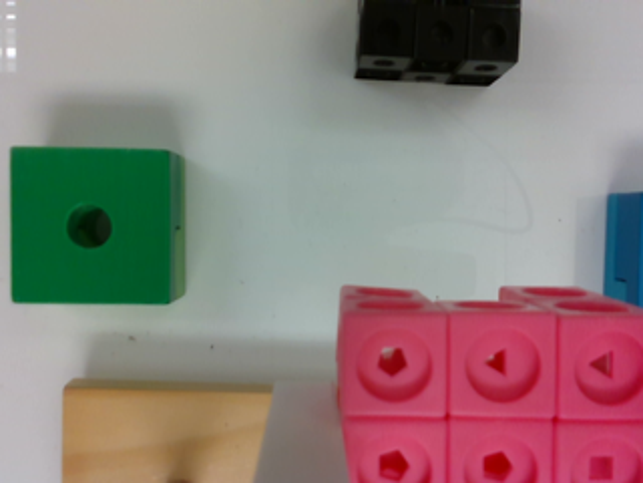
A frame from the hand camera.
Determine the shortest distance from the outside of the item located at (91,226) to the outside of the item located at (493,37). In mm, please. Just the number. 110
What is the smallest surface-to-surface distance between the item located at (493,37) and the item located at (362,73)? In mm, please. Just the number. 21
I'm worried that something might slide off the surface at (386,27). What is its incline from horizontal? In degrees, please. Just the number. 5
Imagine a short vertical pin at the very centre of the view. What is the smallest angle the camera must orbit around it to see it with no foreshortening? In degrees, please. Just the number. 89
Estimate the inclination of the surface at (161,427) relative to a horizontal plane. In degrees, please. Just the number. 2
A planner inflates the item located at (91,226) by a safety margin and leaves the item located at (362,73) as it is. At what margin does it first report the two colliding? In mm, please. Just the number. 77
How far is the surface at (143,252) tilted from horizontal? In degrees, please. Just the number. 1
